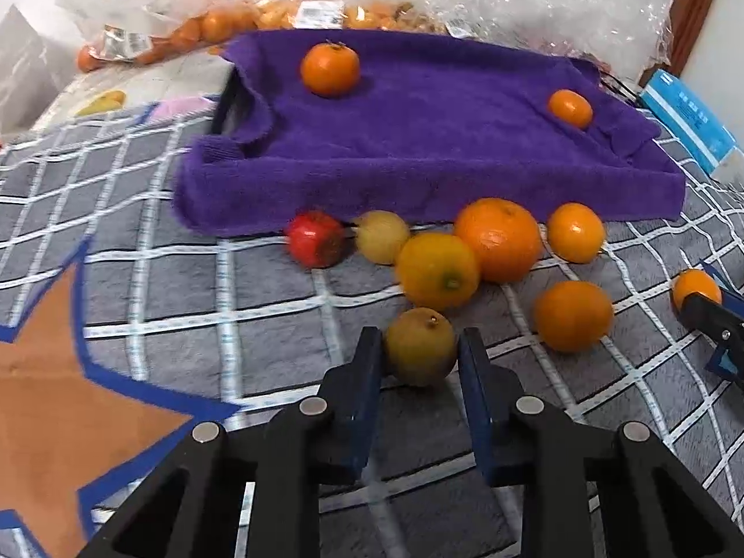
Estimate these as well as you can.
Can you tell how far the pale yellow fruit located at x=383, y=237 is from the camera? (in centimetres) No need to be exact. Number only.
15
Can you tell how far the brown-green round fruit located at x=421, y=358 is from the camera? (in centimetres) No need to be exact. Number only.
11
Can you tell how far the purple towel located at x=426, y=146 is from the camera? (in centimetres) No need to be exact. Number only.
22
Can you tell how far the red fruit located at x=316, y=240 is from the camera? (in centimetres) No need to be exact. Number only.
14
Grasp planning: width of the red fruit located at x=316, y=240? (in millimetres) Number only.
27
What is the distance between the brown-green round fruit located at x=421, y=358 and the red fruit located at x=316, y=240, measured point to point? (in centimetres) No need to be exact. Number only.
7
